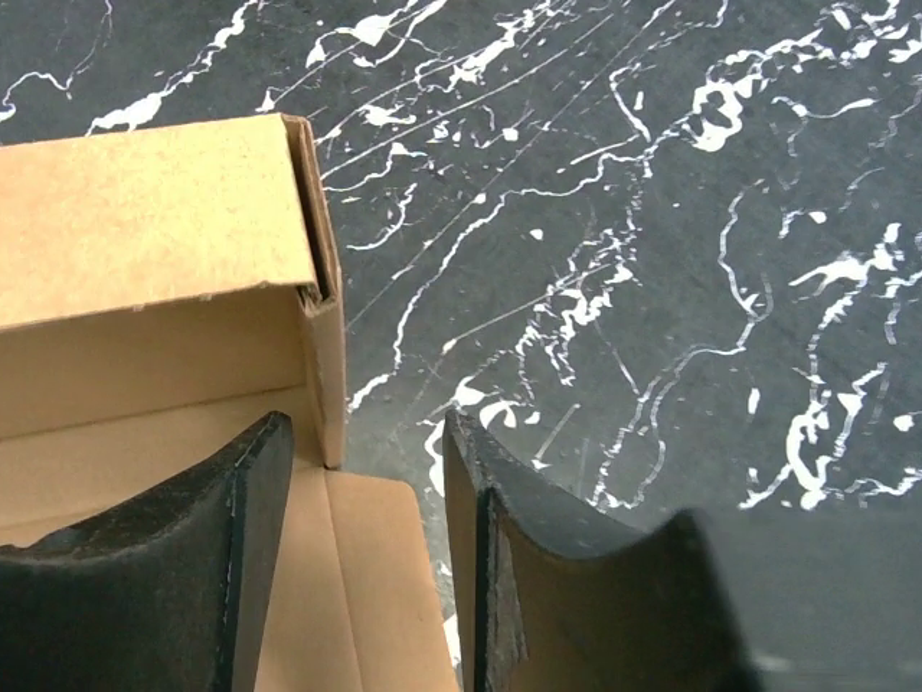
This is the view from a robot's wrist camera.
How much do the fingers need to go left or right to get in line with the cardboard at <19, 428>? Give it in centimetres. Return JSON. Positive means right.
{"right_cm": -10.9}

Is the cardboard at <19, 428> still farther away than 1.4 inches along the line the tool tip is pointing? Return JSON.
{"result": false}

